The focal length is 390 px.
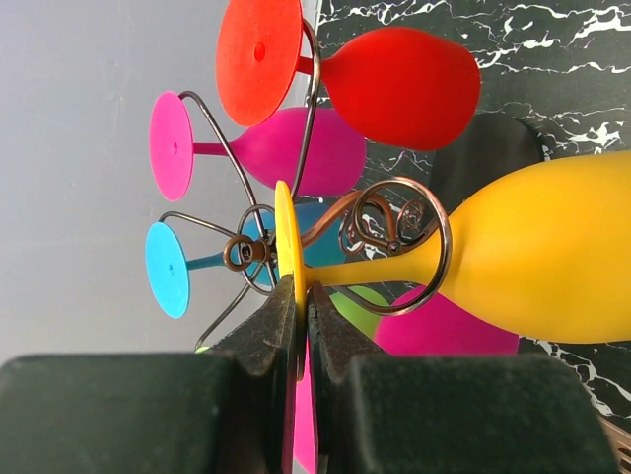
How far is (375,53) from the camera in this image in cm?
23.5

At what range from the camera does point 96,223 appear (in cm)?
54.6

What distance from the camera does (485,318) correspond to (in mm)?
153

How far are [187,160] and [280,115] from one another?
0.324ft

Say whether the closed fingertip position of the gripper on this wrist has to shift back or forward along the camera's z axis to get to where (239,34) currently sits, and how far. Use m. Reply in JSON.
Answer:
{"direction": "forward", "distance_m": 0.057}

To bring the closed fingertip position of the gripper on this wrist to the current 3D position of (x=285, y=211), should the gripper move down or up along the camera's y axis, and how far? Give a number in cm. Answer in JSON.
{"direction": "up", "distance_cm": 2.9}

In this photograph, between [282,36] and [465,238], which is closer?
[465,238]

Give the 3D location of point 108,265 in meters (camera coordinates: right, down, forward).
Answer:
(-0.300, 0.039, 0.578)

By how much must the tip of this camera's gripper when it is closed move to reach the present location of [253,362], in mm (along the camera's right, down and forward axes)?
(-8, 4, -77)

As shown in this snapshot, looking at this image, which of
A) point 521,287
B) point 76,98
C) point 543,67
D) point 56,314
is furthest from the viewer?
point 56,314

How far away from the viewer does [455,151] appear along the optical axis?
454mm

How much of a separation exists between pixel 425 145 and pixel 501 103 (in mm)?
205

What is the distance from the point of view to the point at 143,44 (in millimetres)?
502

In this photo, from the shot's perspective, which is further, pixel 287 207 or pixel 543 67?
pixel 543 67

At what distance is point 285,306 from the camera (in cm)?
11.1

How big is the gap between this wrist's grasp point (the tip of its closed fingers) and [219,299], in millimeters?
613

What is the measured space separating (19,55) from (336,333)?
0.528 metres

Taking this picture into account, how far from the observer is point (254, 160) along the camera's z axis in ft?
1.022

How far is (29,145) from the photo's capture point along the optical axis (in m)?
0.466

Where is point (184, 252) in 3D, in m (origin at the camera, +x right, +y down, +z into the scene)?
(-0.208, 0.022, 0.650)

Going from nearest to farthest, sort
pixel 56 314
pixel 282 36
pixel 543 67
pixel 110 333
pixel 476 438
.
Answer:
1. pixel 476 438
2. pixel 282 36
3. pixel 543 67
4. pixel 56 314
5. pixel 110 333

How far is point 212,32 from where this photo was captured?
549mm

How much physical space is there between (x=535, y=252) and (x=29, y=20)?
547 mm

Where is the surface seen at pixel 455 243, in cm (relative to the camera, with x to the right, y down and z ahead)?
(5.6, 0.2, 14.8)

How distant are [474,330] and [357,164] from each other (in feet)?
0.579

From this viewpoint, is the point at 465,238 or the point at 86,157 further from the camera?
the point at 86,157

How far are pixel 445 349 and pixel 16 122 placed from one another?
20.51 inches
